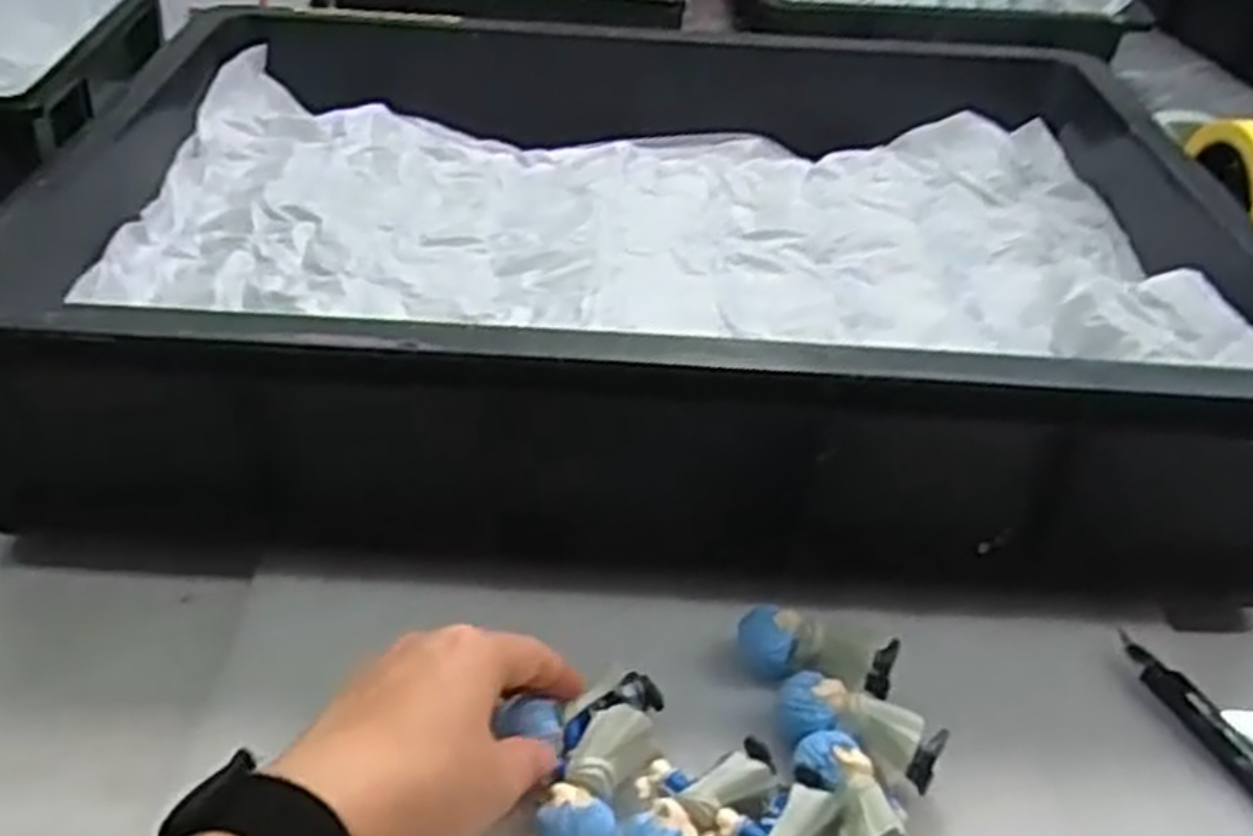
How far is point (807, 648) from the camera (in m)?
0.439
